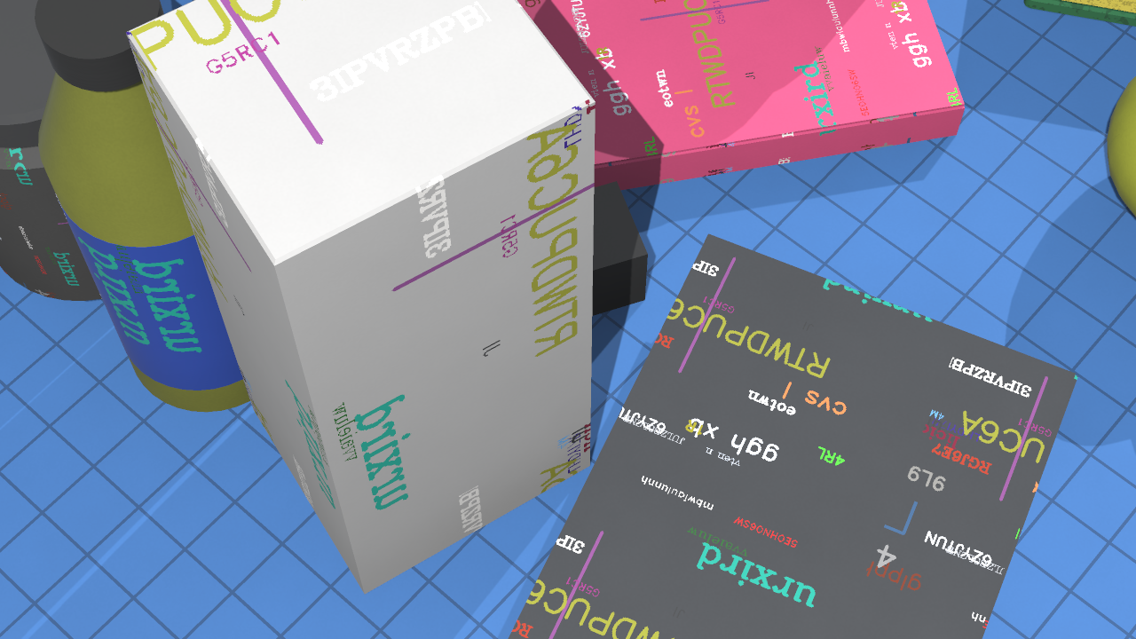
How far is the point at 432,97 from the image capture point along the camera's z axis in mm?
408

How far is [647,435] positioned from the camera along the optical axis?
55.5cm

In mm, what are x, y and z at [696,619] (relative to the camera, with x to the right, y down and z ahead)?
(36, 84, 527)

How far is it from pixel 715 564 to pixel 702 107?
0.164 metres

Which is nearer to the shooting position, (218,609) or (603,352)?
(218,609)

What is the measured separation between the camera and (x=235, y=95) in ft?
1.341

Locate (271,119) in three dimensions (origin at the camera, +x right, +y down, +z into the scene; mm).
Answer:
(-64, -43, 406)

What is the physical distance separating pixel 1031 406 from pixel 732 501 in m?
0.096

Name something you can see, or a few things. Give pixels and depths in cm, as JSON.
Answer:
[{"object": "box", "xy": [391, 249], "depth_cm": 41.0}]

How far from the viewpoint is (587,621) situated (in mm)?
526

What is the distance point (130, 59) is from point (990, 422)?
270 mm

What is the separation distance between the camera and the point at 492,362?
480 millimetres

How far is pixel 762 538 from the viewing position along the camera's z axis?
53.8cm

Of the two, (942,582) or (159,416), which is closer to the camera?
(942,582)

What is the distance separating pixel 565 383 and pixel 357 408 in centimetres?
7.7

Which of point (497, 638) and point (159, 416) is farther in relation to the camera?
point (159, 416)

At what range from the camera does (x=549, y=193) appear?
0.429 m

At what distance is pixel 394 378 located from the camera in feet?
1.501
